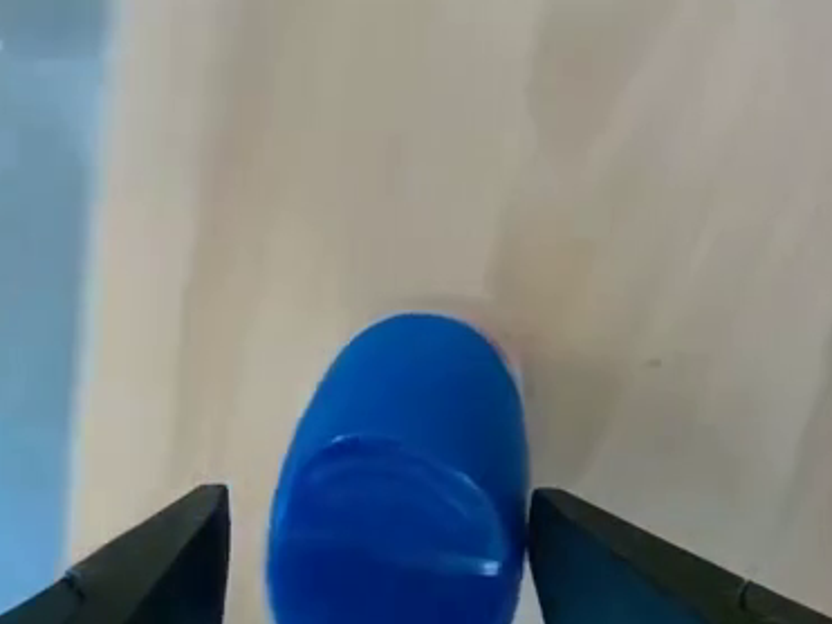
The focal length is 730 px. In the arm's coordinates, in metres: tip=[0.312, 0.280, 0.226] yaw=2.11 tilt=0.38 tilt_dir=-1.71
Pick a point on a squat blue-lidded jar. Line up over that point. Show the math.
Squat blue-lidded jar: at (395, 515)
Where the gripper would land: (394, 523)
Error right in the image ~ 0.004 m
Error up in the image ~ 0.007 m
Image right, in the arm's axes = (cos(yaw), sin(yaw)) = (cos(2.11), sin(2.11)) = (-0.513, 0.858)
Image up, in the arm's axes = (-sin(yaw), cos(yaw)) = (-0.858, -0.513)
Move = error right * image right + error up * image up = 0.004 * (-0.513, 0.858) + 0.007 * (-0.858, -0.513) = (-0.008, 0.000) m
Target = tip + move = (0.312, 0.280) + (-0.008, 0.000) = (0.304, 0.280) m
Length of the move = sqrt((-0.008)**2 + 0.000**2) = 0.008 m
Lined up to begin with (within 0.02 m)? 0.008 < 0.02, so yes
